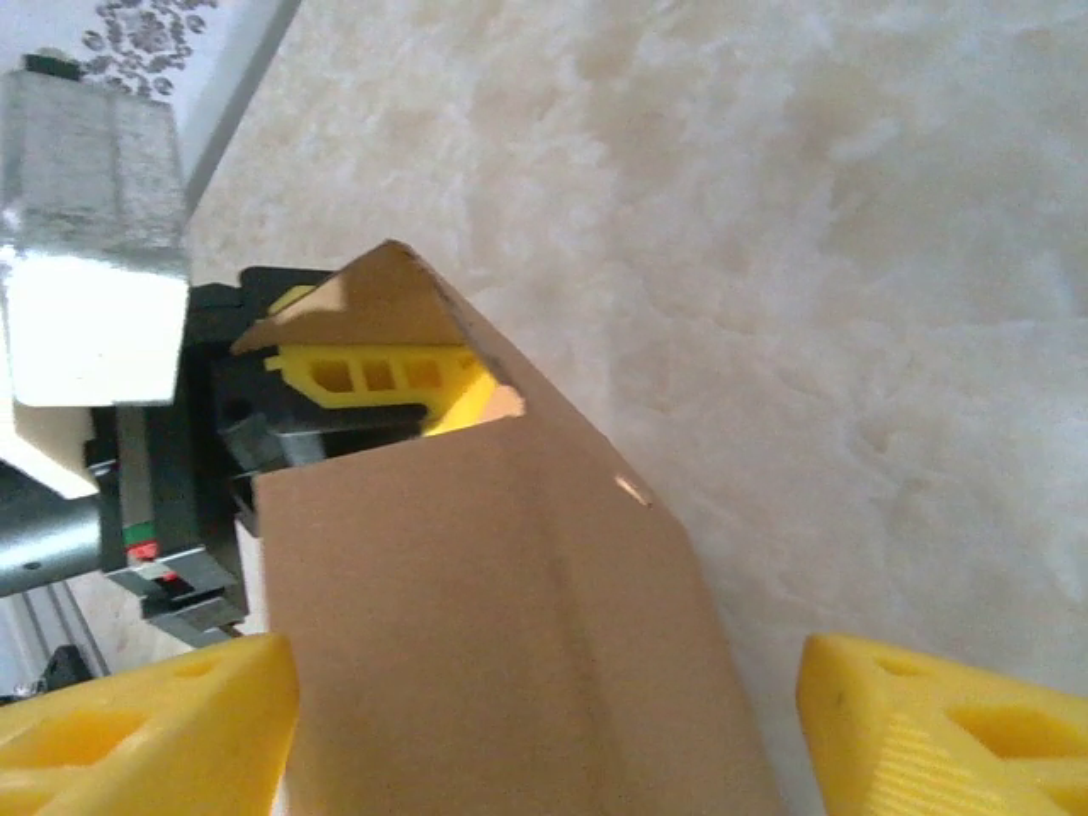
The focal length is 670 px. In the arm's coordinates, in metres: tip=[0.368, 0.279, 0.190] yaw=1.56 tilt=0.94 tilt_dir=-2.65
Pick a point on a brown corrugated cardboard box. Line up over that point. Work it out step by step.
Brown corrugated cardboard box: at (488, 599)
Spot straight below the gripper: (820, 652)
Gap right in the image ~ -0.013 m
Gap up in the image ~ 0.010 m
Image right, in the arm's axes = (cos(yaw), sin(yaw)) = (cos(1.56), sin(1.56)) = (0.011, 1.000)
Image up, in the arm's axes = (-sin(yaw), cos(yaw)) = (-1.000, 0.011)
Move = gap right * image right + gap up * image up = -0.013 * (0.011, 1.000) + 0.010 * (-1.000, 0.011) = (-0.010, -0.013) m
New position = tip + move = (0.368, 0.279) + (-0.010, -0.013) = (0.358, 0.266) m
Length of the move = sqrt((-0.010)**2 + (-0.013)**2) = 0.016 m
Lined up before moving (within 0.02 m)? 0.016 < 0.02, so yes
